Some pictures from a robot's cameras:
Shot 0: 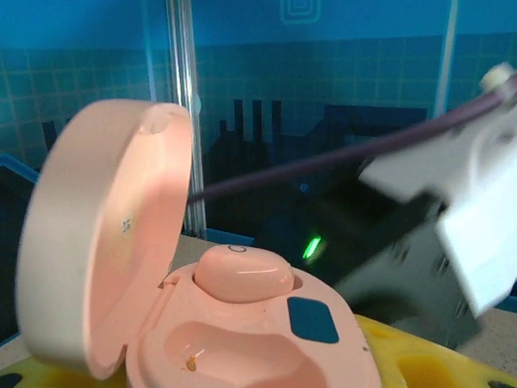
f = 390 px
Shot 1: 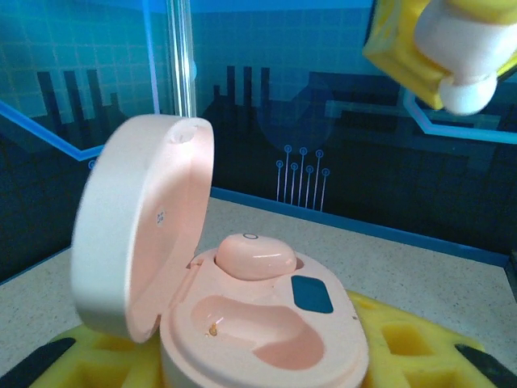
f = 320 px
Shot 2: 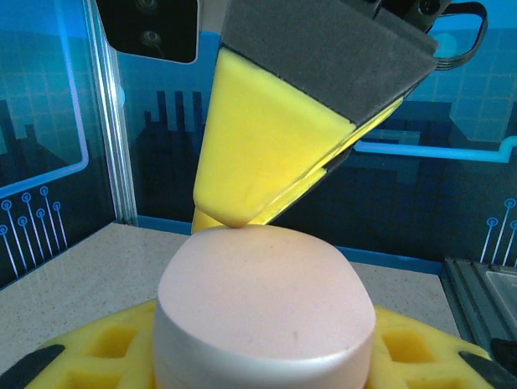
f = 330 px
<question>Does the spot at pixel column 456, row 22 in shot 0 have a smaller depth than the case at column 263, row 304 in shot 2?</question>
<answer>No.</answer>
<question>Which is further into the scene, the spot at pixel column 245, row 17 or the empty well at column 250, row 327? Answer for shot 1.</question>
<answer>spot at pixel column 245, row 17</answer>
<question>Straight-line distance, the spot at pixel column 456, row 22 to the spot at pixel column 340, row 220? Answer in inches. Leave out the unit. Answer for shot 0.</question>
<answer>22.4</answer>
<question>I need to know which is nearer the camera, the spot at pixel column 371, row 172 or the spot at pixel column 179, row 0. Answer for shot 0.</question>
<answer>spot at pixel column 371, row 172</answer>
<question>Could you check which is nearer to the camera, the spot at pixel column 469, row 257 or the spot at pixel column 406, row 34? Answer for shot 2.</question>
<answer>spot at pixel column 406, row 34</answer>
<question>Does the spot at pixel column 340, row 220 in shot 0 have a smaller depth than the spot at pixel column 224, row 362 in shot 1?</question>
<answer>No.</answer>
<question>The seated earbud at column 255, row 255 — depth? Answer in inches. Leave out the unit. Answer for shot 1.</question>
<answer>3.0</answer>
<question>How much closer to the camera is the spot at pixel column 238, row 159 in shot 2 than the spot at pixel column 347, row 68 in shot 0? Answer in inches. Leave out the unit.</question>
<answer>23.2</answer>
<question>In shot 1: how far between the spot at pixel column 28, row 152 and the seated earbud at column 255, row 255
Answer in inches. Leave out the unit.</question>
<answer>22.2</answer>
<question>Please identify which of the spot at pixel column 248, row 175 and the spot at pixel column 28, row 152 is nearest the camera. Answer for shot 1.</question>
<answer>spot at pixel column 28, row 152</answer>
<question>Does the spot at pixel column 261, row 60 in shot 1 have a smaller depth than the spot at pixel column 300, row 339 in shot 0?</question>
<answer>No.</answer>
